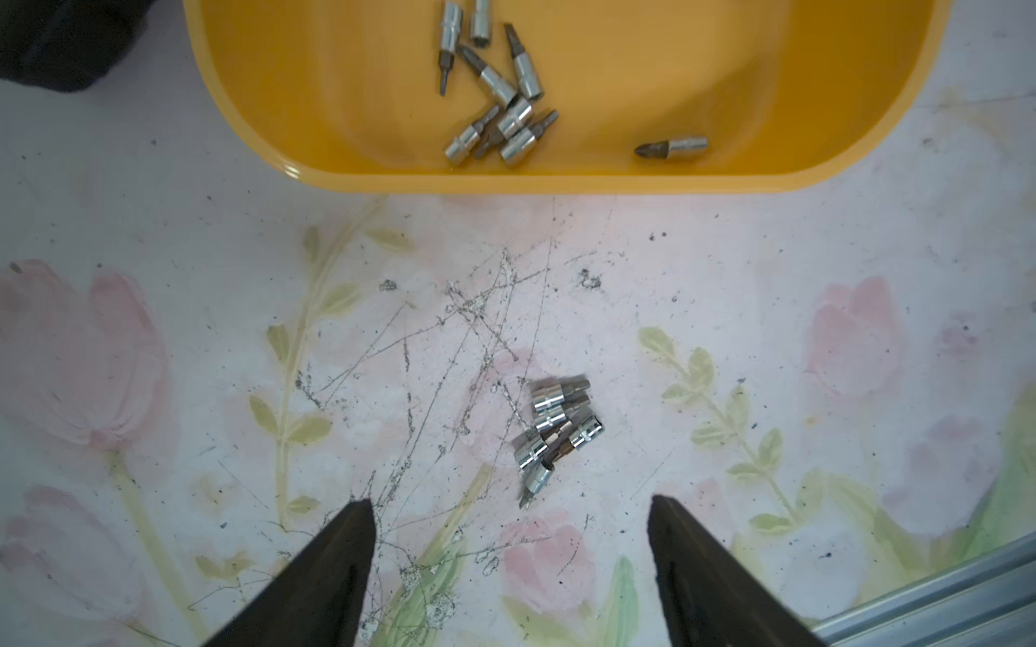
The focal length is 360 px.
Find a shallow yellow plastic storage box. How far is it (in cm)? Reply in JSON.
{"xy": [796, 79], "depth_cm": 16.4}
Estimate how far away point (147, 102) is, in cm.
18.3
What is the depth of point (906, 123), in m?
0.18
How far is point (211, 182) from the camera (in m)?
0.19
